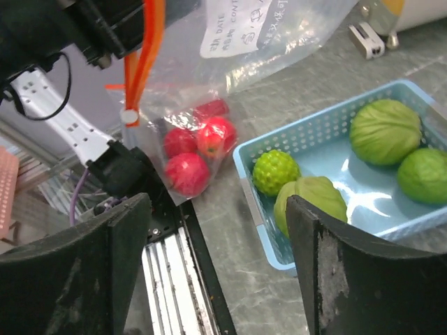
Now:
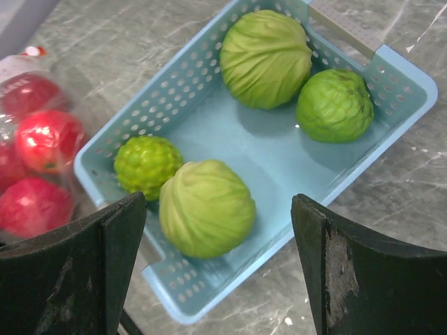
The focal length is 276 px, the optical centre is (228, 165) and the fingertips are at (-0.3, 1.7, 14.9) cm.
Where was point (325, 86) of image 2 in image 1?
[427, 156]
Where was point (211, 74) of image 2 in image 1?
[339, 131]
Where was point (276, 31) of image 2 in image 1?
[401, 113]
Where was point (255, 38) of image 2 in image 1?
[385, 113]
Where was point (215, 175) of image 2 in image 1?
[328, 185]
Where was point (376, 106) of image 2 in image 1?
out of view
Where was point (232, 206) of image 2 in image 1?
[335, 208]
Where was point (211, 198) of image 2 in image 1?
[323, 196]
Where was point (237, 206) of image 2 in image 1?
[338, 210]
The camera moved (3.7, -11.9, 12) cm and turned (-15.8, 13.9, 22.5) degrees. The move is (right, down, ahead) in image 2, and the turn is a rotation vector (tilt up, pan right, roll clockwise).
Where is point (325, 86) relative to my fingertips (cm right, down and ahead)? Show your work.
Same point in image 1: (427, 156)
Lens distortion: small
With the camera's turn undone = (427, 156) rotated by (15.8, -13.9, -22.5) degrees = (320, 24)
Disparity in y = 24 - 86 = -62 px
Pixels from centre = 24 - 165 = -141 px
Depth = (focal length * move down - pixels from centre * move ahead) / disparity = (276 * (-11.9) - (-141) * 12) / (-62) = (-3284.4 - (-1692)) / (-62) = -1592.4 / (-62) = 25.7 cm
Right of the camera = (x - centre x) * depth / focal length = (325 - 228) * 25.7 / 276 = 9.0 cm
Down from the camera = (y - centre y) * depth / focal length = (86 - 165) * 25.7 / 276 = -7.4 cm
Offset = (right, down, depth) - fingertips = (9.0, -7.4, 25.7) - (-0.3, 1.7, 14.9) = (9.3, -9.1, 10.8) cm
Between the fingers? no
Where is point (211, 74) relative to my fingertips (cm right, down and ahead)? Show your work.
Same point in image 1: (339, 131)
Lens distortion: small
With the camera's turn undone = (339, 131) rotated by (15.8, -13.9, -22.5) degrees = (238, 26)
Disparity in y = 26 - 74 = -48 px
Pixels from centre = 26 - 165 = -139 px
Depth = (focal length * move down - pixels from centre * move ahead) / disparity = (276 * (-11.9) - (-139) * 12) / (-48) = (-3284.4 - (-1668)) / (-48) = -1616.4 / (-48) = 33.7 cm
Right of the camera = (x - centre x) * depth / focal length = (211 - 228) * 33.7 / 276 = -2.1 cm
Down from the camera = (y - centre y) * depth / focal length = (74 - 165) * 33.7 / 276 = -11.1 cm
Offset = (right, down, depth) - fingertips = (-2.1, -11.1, 33.7) - (-0.3, 1.7, 14.9) = (-1.8, -12.8, 18.8) cm
Between the fingers? no
